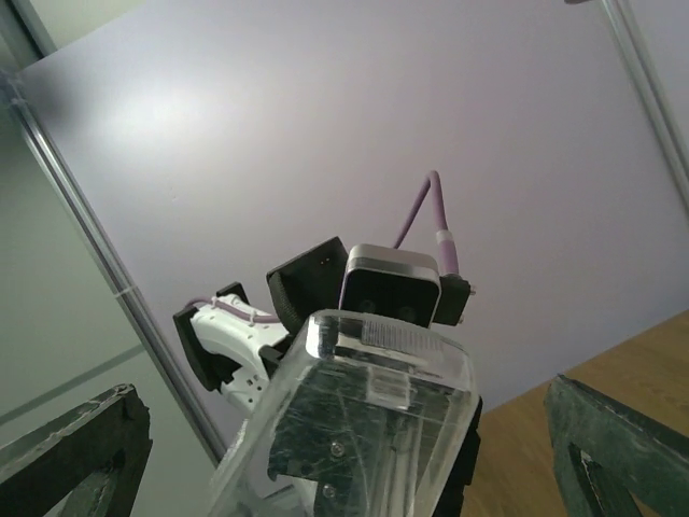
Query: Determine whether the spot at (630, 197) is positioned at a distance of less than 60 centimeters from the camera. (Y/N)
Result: N
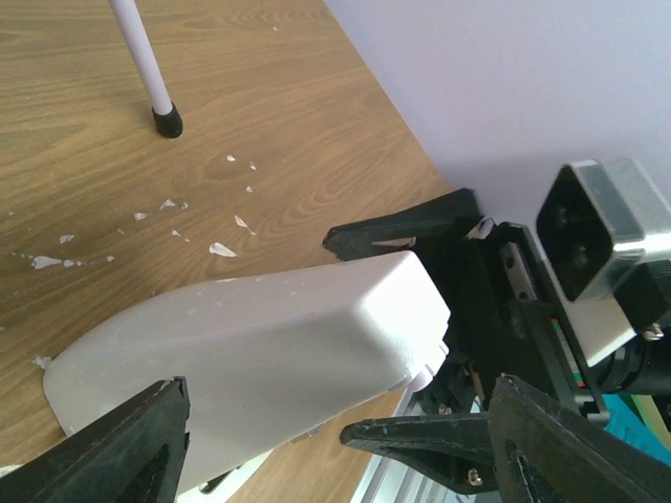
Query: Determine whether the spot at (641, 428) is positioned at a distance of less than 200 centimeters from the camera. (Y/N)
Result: Y
